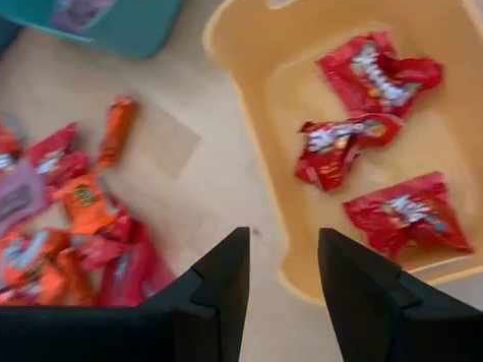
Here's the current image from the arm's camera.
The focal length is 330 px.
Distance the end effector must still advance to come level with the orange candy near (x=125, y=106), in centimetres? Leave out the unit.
22.8
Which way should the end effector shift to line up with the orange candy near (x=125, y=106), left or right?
left
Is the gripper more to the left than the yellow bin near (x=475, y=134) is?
Yes.
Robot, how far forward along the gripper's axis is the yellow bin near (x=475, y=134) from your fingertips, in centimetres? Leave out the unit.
10.5
